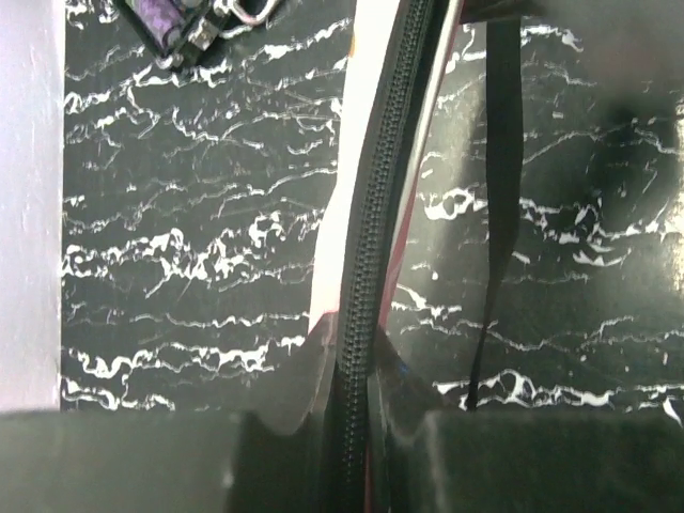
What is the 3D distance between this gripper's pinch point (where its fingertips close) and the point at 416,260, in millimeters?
268

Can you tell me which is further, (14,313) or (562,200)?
(14,313)

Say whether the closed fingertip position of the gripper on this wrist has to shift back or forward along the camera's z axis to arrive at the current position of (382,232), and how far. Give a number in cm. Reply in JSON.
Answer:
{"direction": "back", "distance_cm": 4.6}

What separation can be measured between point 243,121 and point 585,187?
34.0 cm

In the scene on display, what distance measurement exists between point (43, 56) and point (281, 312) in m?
0.486

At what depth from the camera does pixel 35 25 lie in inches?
24.23

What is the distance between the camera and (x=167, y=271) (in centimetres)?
54.0

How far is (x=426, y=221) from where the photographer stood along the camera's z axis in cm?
40.7

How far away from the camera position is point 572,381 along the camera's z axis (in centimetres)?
35.1

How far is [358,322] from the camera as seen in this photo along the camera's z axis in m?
0.103

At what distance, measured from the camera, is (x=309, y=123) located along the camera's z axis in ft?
1.516

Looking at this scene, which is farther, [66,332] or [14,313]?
[66,332]

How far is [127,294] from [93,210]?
12.4 cm

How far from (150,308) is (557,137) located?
0.465 metres

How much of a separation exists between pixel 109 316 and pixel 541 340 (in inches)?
19.57

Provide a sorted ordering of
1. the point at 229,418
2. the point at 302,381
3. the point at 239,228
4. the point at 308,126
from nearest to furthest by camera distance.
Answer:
the point at 229,418 → the point at 302,381 → the point at 308,126 → the point at 239,228

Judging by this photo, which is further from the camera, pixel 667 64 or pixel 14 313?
pixel 14 313

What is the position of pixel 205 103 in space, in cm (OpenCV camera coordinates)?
(-15.1, -17.1, 52.2)

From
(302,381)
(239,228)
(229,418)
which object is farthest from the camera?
(239,228)

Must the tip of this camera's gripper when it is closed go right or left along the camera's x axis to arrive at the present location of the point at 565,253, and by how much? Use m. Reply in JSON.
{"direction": "right", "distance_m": 0.172}

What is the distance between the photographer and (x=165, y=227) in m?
0.544

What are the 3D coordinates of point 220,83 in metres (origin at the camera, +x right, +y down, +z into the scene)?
(-0.132, -0.189, 0.514)

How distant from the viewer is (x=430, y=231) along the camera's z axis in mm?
405

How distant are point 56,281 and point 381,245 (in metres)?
0.645

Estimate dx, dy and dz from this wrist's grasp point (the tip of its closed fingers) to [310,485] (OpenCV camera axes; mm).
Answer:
(-7, 10, -90)

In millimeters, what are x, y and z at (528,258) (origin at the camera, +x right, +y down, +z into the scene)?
(151, 1, 368)

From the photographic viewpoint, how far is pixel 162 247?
0.544 metres
